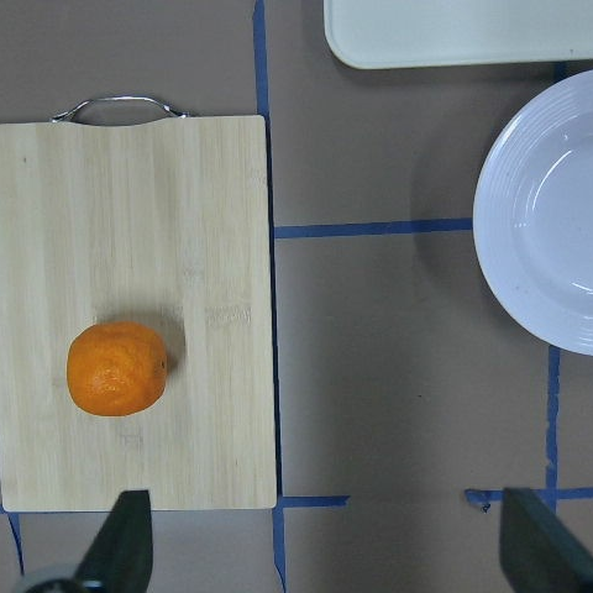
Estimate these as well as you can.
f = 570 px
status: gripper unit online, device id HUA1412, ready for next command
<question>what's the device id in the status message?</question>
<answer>the device id is HUA1412.</answer>
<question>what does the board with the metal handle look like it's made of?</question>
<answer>it looks like it's made of light wood, maybe bamboo.</answer>
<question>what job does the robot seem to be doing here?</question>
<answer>maybe picking up or moving the fruit</answer>
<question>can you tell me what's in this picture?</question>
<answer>an orange citrus fruit sits on a wooden cutting board, with a white plate and part of a white tray nearby on a brownish-grey surface marked with blue tape, and dark gripper fingers at the bottom edge.</answer>
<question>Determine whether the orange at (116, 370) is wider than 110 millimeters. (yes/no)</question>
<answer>No</answer>
